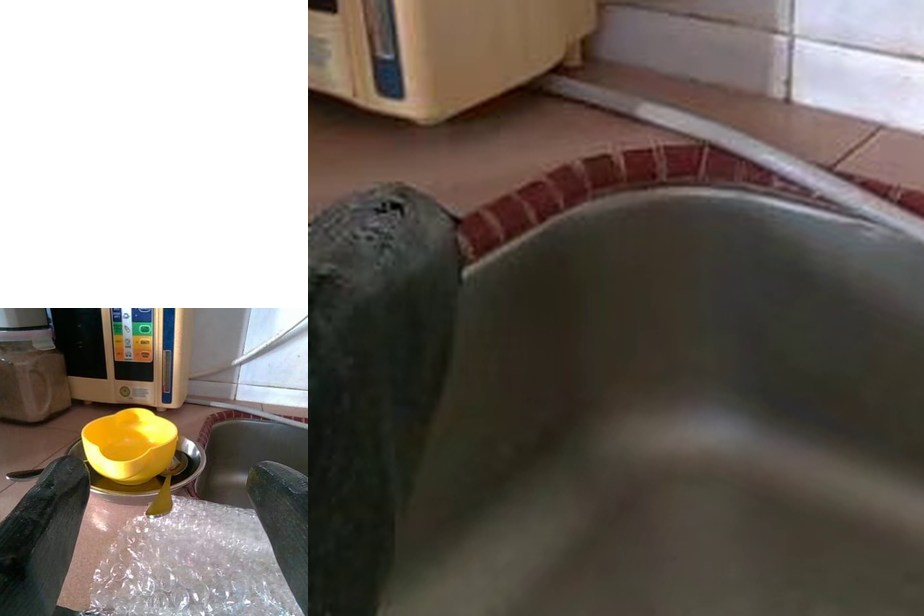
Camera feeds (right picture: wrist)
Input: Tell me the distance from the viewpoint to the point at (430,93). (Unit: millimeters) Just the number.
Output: 469
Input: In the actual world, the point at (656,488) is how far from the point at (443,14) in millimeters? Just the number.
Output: 245
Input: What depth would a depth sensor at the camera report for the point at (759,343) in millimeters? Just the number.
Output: 498
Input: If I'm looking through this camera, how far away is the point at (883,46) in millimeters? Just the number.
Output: 496
